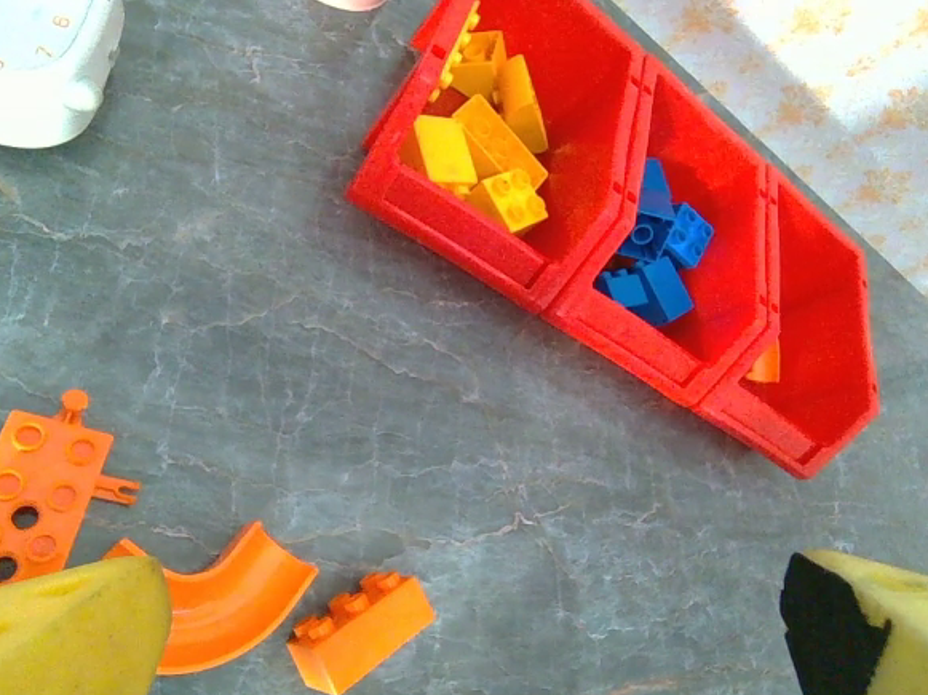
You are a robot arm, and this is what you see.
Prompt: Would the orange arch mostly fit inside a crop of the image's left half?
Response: Yes

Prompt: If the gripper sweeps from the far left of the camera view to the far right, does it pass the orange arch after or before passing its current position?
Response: Before

